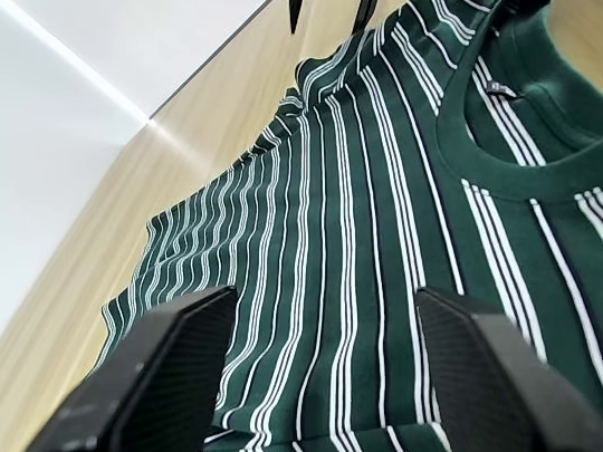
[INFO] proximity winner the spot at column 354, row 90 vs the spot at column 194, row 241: The spot at column 354, row 90
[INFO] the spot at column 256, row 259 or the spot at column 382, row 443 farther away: The spot at column 256, row 259
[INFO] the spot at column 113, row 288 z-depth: 422 mm
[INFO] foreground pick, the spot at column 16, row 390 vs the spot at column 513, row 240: The spot at column 513, row 240
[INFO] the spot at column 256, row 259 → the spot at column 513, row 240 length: 170 mm
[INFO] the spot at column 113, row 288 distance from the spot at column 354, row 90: 358 mm
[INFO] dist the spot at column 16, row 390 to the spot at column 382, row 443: 511 mm
